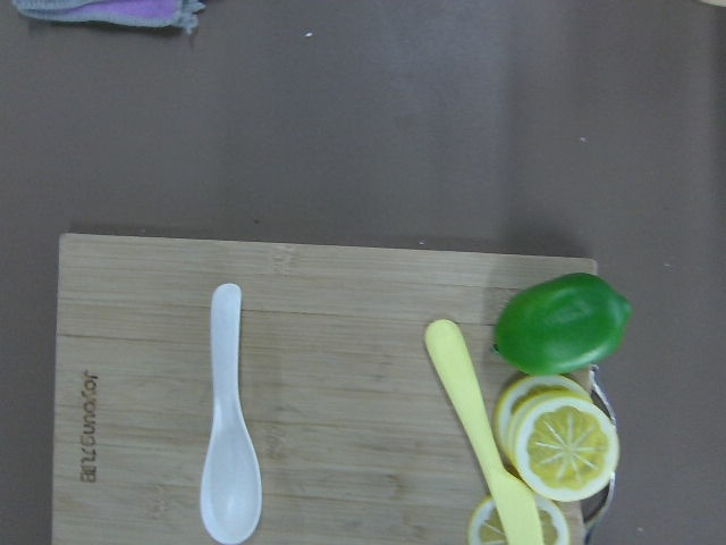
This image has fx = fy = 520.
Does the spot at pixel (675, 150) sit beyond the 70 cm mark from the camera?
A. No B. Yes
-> A
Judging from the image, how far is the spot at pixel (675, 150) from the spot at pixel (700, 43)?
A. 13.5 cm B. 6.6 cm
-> B
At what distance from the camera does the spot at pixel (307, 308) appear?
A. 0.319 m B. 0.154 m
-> A
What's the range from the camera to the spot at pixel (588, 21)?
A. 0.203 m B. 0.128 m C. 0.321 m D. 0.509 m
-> C
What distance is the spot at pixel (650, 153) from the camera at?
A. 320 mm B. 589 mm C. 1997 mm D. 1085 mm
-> A
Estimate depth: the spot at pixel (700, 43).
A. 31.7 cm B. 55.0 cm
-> A
